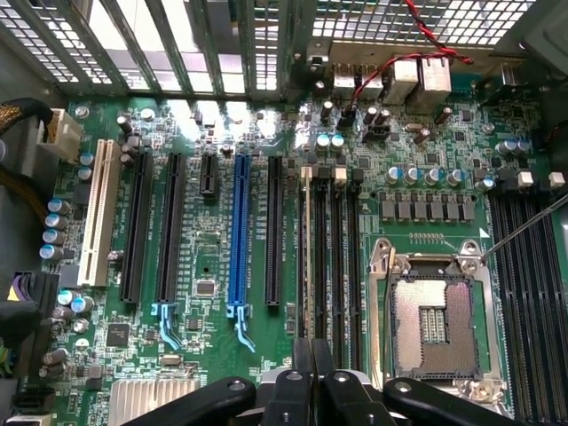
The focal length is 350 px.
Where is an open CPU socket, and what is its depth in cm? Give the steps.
Position in the image: (437, 323)
Edge pixels: (433, 275), (436, 378)
Span in the image = sqrt((436 - 433)^2 + (378 - 275)^2) = 103 px
Physical span: about 5.8 cm
Depth = focal length * physical span / span in the image = 350 * 5.8 / 103 = 19.7 cm
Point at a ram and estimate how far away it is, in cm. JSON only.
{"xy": [306, 253], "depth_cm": 21.0}
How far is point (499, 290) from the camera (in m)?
0.21
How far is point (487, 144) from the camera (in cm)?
23.5
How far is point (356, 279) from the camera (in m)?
0.21
